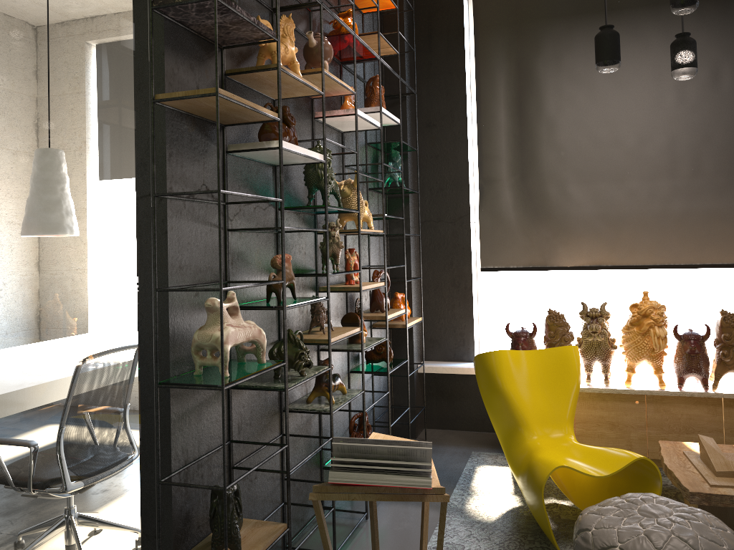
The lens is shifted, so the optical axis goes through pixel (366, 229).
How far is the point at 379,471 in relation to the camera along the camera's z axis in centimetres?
246

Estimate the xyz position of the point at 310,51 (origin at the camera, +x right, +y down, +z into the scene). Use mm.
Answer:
(-296, -932, 3331)

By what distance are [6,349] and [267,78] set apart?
1568mm

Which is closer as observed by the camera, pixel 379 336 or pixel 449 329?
pixel 379 336

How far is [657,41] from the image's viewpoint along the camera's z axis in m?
4.80

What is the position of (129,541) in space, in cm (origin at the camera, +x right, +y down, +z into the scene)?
(-81, 107, 217)

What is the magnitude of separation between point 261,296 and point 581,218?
292 cm

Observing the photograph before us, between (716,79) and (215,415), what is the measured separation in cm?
425

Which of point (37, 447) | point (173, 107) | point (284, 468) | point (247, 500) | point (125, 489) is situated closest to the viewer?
point (37, 447)

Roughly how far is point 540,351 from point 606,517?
4.14 feet

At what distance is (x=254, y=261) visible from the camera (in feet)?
9.69

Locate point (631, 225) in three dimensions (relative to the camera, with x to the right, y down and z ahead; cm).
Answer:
(201, -3, 482)

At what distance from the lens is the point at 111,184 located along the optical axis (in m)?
2.15

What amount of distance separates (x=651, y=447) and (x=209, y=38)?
12.2 feet

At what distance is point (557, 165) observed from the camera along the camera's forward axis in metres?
4.99

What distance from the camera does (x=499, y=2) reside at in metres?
5.17

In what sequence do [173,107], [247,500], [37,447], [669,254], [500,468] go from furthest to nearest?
[669,254], [500,468], [247,500], [173,107], [37,447]

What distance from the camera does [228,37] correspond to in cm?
262

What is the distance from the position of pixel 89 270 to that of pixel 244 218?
92 cm

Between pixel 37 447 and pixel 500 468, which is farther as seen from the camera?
pixel 500 468

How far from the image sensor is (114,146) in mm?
2165

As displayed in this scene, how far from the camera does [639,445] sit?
166 inches
